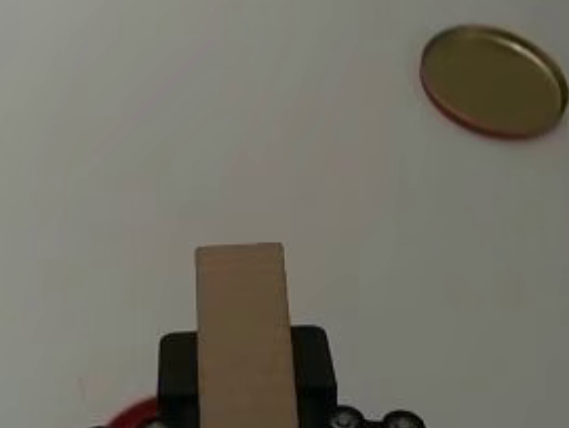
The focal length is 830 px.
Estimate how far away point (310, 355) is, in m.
0.16
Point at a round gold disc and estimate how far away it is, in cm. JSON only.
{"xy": [487, 79], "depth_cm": 37.2}
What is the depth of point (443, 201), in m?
0.33
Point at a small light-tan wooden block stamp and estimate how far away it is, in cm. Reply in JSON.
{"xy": [249, 403], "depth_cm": 15.6}
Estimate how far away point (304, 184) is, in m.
0.33
